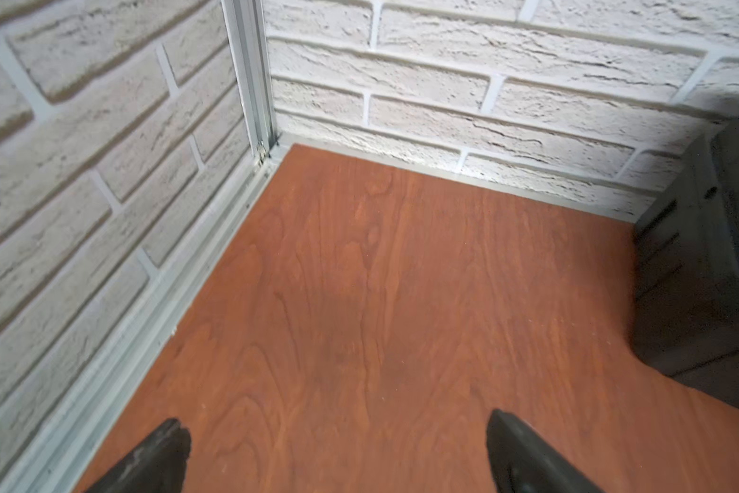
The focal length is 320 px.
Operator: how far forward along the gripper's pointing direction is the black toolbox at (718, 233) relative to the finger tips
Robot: 0.156 metres
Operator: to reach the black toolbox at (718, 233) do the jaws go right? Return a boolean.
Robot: true
